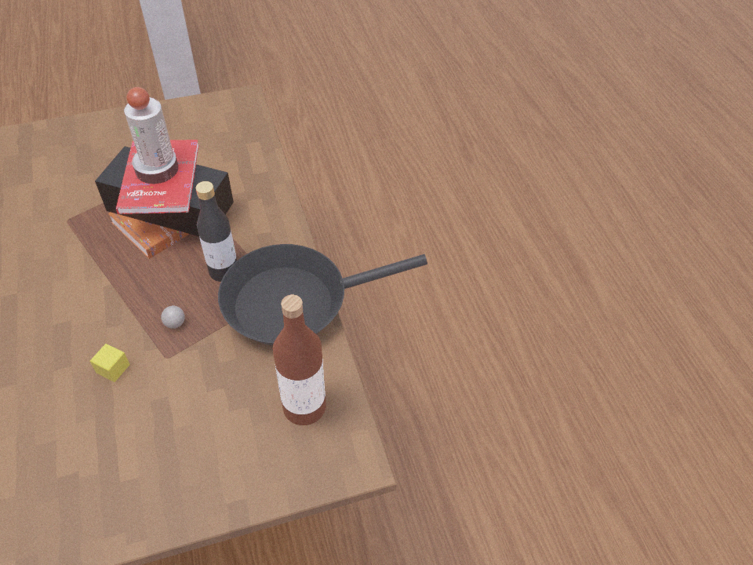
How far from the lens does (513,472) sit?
1.998 m

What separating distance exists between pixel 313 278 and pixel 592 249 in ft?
4.671

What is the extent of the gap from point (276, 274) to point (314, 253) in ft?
0.293

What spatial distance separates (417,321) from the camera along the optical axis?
2319 mm

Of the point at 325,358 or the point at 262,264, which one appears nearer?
the point at 325,358

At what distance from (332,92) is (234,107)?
53.64 inches

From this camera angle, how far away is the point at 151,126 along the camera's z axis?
131.1 cm

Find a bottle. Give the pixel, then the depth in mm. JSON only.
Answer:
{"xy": [299, 366], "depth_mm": 1084}

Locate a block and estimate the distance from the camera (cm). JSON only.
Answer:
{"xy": [110, 362], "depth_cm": 125.1}

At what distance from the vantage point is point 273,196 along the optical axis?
5.177 feet

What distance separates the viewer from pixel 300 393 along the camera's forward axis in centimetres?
114.4

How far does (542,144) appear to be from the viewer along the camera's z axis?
2881 millimetres

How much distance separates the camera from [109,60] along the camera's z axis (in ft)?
10.443

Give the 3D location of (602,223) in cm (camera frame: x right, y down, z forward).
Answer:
(82.9, -21.8, 261.2)

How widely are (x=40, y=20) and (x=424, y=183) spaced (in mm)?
2085

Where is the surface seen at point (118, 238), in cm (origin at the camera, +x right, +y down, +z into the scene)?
(-54.0, -9.1, 148.9)

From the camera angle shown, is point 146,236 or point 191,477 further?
point 146,236

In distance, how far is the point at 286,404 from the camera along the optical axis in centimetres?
118.9

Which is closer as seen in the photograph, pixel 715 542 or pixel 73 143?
pixel 73 143
